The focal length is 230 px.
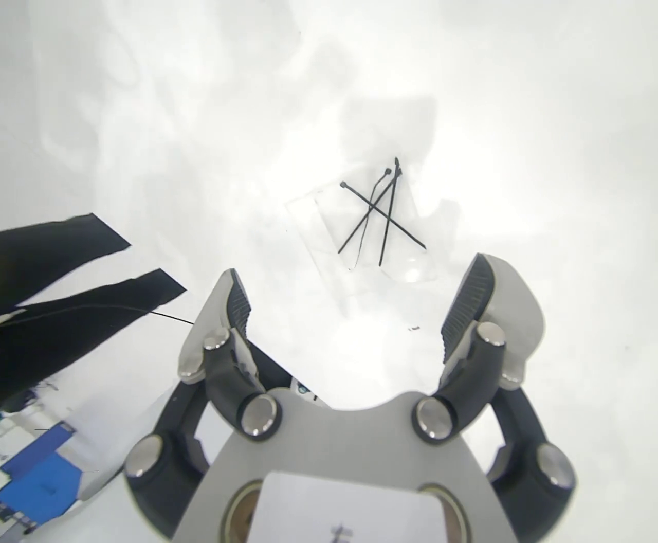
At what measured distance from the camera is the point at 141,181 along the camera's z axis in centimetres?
25.8

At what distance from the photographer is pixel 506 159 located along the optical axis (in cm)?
15.8

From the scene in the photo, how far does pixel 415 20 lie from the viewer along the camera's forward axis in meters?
0.142

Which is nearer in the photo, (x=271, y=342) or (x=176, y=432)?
(x=176, y=432)

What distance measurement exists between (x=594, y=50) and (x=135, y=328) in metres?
2.560

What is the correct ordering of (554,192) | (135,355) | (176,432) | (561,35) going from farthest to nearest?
(135,355)
(554,192)
(561,35)
(176,432)

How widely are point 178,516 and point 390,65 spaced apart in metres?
0.223

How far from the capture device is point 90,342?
60.0 cm

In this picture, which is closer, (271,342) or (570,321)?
(570,321)

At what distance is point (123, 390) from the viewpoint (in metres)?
2.287

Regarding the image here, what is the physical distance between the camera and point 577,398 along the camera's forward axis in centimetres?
21.7

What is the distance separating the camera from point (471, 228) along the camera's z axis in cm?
18.2

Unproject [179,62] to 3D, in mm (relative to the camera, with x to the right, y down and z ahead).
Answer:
(-141, -159, 191)

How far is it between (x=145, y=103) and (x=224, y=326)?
256 millimetres

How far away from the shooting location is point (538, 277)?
184mm

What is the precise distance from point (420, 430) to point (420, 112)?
7.07 inches

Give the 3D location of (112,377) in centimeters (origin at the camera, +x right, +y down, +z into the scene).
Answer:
(-229.4, 120.2, 222.8)

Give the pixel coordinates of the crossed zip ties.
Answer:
(383,213)
